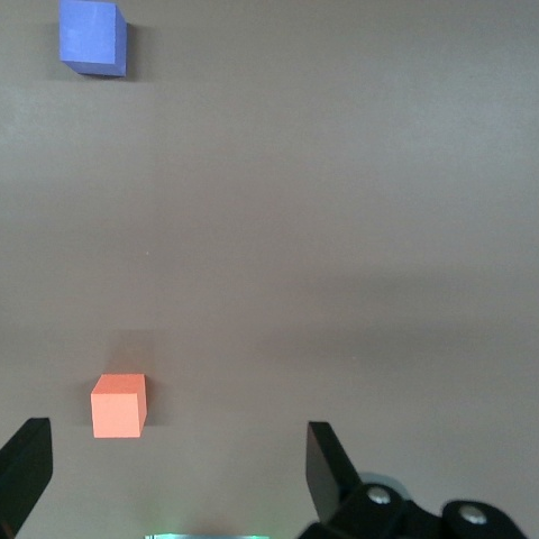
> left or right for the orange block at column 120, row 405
Pretty sure it's left.
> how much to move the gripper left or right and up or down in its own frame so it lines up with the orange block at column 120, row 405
The gripper should go 0.102 m left and 0.157 m down.
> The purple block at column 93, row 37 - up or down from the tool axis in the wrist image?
Up, in the image.
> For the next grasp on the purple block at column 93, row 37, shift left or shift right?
From what I can see, left.
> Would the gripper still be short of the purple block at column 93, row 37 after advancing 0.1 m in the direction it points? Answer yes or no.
Yes
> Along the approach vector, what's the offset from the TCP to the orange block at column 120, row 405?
0.376 m.
